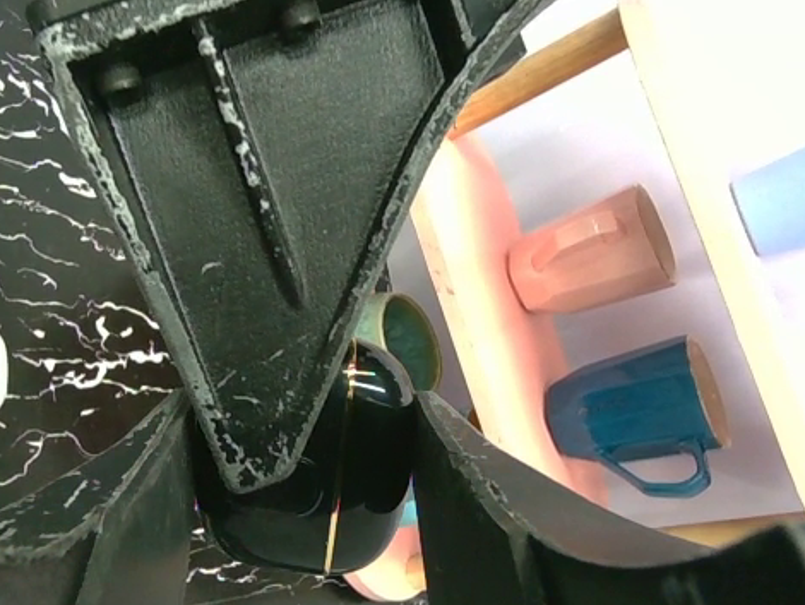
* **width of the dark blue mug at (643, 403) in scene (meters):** 0.114
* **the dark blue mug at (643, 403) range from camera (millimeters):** 464
